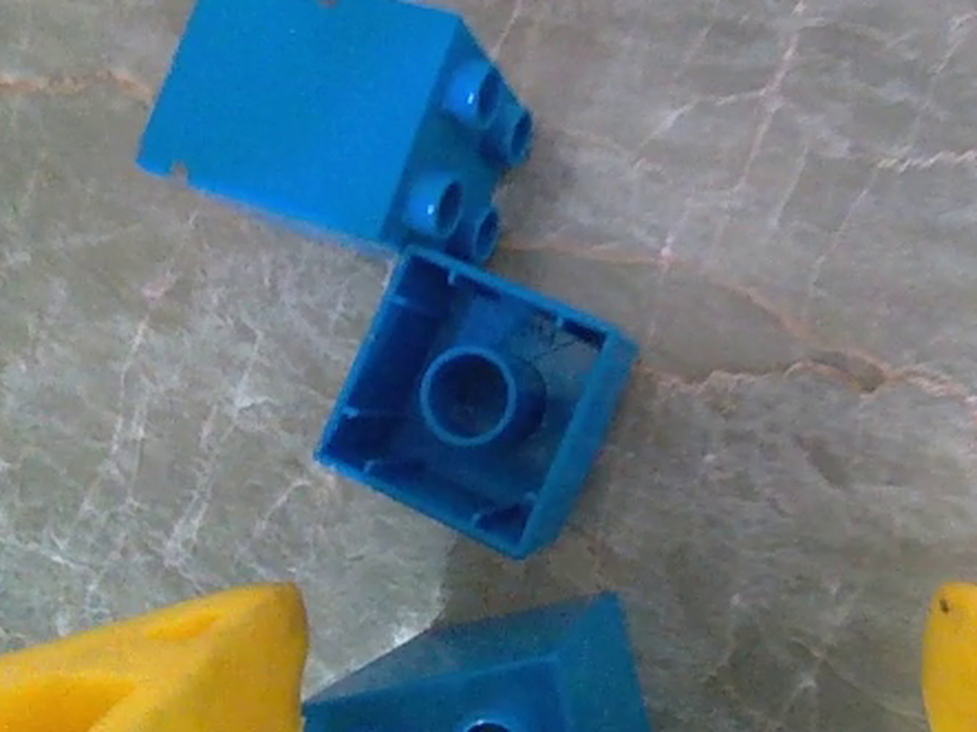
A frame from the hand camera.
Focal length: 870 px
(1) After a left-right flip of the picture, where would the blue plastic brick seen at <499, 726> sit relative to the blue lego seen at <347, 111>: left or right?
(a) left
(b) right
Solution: a
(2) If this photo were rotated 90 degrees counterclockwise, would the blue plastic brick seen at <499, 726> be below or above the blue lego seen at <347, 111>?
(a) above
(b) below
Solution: a
